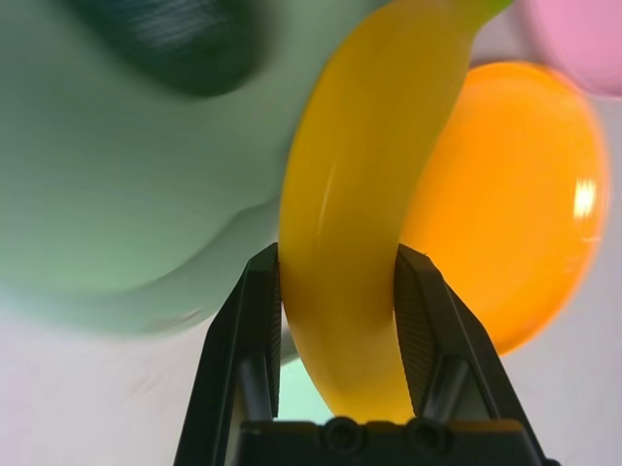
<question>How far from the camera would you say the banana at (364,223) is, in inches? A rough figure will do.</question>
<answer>4 inches</answer>
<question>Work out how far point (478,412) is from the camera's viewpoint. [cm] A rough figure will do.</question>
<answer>7 centimeters</answer>
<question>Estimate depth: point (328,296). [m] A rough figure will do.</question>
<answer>0.11 meters</answer>
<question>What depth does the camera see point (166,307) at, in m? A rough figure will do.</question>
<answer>0.21 meters</answer>
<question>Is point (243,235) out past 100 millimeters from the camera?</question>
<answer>yes</answer>
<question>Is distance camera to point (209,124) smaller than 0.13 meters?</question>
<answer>no</answer>
